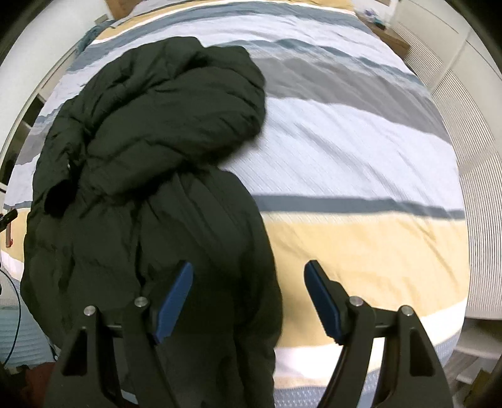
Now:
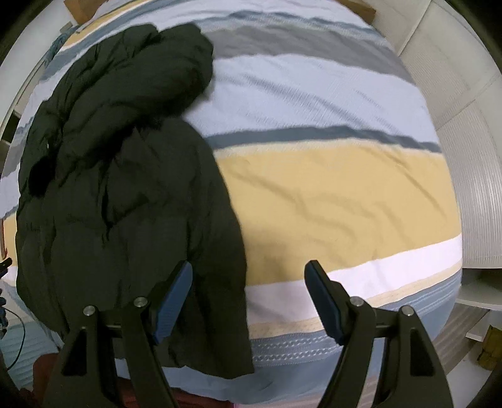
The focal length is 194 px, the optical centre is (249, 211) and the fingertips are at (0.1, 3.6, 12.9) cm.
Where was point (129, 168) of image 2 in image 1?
[168, 222]
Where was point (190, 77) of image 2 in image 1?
[245, 124]
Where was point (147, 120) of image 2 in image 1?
[189, 166]
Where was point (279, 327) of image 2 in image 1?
[296, 381]
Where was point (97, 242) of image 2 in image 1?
[129, 298]
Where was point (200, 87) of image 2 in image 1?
[251, 133]
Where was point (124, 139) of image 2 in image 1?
[162, 183]
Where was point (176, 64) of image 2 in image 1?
[230, 104]
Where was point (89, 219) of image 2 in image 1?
[118, 270]
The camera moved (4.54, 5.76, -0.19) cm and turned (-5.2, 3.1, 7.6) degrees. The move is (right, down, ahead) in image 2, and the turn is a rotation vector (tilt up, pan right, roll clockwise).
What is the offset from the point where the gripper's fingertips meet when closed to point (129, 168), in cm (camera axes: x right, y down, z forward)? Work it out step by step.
Same point in image 1: (168, 222)
Lens distortion: too large to triangulate
Depth ≈ 19.2 cm
Right of the camera ≈ -14.1 cm
Down from the camera ≈ -5.1 cm
Offset = (right, down, depth) − fingertips = (-14.1, -5.1, 19.2) − (0.1, 3.6, 12.9) = (-14.2, -8.7, 6.3) cm
Is that point where the fingertips would close? no
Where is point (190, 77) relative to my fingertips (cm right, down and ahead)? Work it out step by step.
Same point in image 1: (245, 124)
Lens distortion: too large to triangulate
Depth ≈ 20.8 cm
Right of the camera ≈ -7.9 cm
Down from the camera ≈ -18.2 cm
Offset = (right, down, depth) − fingertips = (-7.9, -18.2, 20.8) − (0.1, 3.6, 12.9) = (-8.0, -21.8, 7.9) cm
Is that point where the fingertips would close? no
